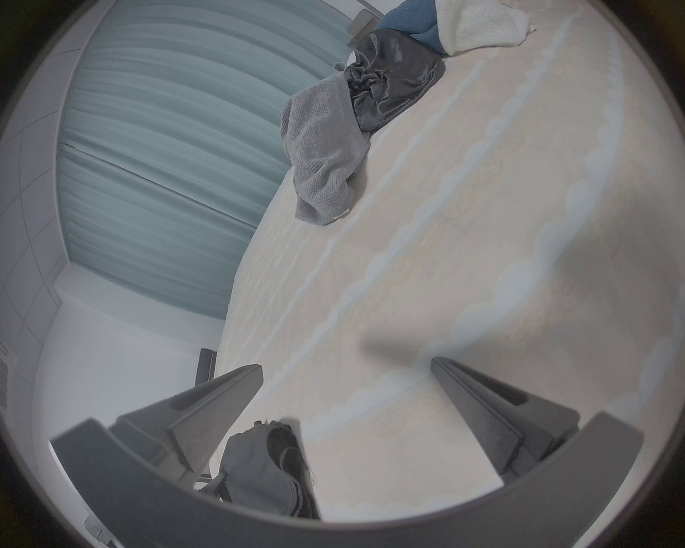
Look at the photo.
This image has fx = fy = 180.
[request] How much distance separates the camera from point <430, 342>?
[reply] about 0.090 meters
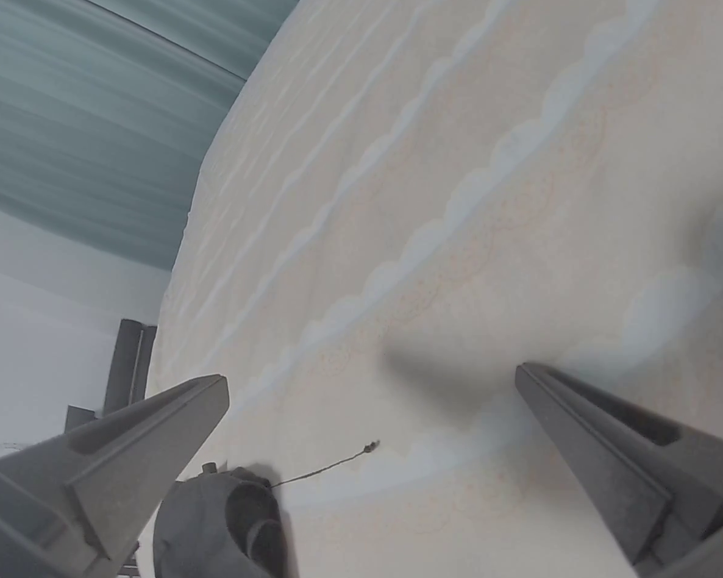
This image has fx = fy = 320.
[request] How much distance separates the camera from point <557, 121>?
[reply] about 0.090 meters
